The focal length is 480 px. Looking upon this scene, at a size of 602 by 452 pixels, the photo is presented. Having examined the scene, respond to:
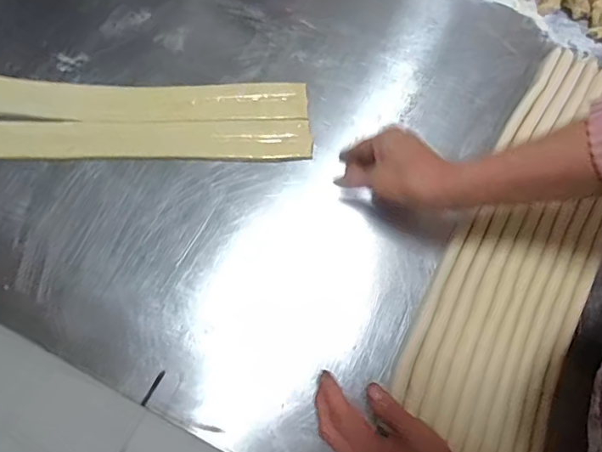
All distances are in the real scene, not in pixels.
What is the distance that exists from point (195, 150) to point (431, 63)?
0.295m

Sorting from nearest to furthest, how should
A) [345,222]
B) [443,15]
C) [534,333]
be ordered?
[534,333] → [345,222] → [443,15]

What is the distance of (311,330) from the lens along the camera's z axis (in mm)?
482

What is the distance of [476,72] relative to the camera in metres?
0.558

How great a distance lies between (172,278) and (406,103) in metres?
0.323

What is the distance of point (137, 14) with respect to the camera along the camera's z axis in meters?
0.598

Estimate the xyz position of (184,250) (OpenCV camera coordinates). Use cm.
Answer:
(-12.0, 2.5, 51.0)

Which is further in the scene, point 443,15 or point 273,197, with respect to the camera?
point 443,15

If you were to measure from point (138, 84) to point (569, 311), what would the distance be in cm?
52.3

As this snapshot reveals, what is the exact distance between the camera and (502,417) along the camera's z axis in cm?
43.3

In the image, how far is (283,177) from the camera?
0.531m

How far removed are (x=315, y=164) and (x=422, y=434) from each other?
0.296 meters

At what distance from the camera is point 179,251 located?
20.07 inches

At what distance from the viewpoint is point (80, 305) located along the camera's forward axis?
49.7cm

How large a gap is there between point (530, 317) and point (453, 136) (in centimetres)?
21.5

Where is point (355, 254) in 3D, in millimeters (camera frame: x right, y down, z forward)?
(58, 30, 507)

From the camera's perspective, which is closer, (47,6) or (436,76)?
(436,76)

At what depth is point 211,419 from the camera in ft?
1.515

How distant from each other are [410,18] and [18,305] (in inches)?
21.17

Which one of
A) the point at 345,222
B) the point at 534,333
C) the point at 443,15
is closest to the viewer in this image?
the point at 534,333

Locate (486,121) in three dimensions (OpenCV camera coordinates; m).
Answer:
(0.215, -0.121, 0.539)

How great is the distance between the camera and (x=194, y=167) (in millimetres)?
534

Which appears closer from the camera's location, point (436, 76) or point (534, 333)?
point (534, 333)
